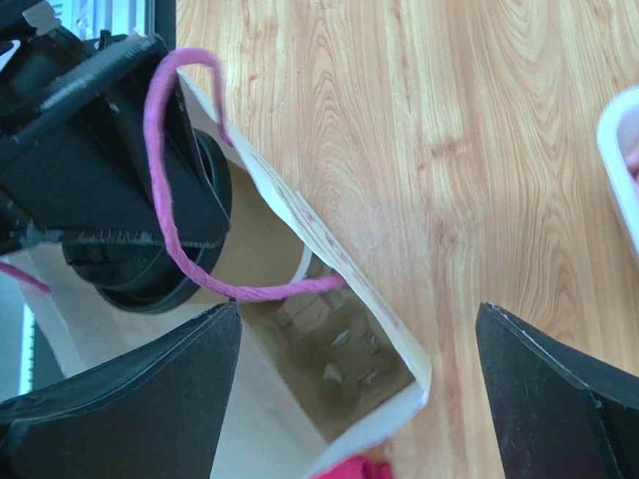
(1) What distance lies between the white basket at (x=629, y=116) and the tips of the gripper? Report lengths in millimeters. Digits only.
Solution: 306
